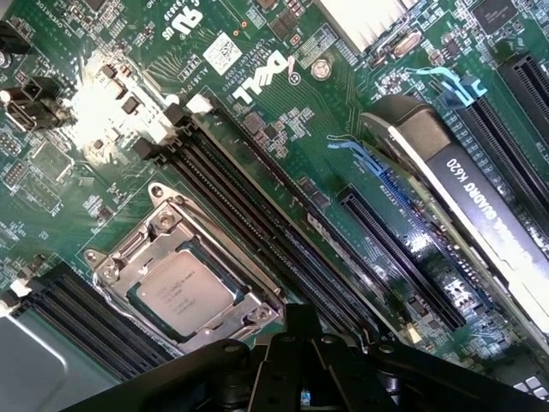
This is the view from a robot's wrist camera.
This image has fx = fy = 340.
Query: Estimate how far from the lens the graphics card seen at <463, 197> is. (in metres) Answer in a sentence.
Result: The estimated depth of the graphics card seen at <463, 197> from the camera is 0.082 metres.
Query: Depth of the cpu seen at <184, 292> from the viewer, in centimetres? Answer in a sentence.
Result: The cpu seen at <184, 292> has a depth from the camera of 17.5 centimetres.
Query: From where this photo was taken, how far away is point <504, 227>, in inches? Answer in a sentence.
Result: The distance between the lens and point <504, 227> is 3.3 inches.
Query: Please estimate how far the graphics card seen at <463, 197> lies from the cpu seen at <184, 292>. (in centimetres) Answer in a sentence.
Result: The graphics card seen at <463, 197> and the cpu seen at <184, 292> are 13.9 centimetres apart.
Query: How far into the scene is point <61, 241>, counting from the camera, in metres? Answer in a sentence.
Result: From where the picture was taken, point <61, 241> is about 0.181 metres away.
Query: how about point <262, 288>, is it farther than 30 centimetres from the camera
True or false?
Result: false
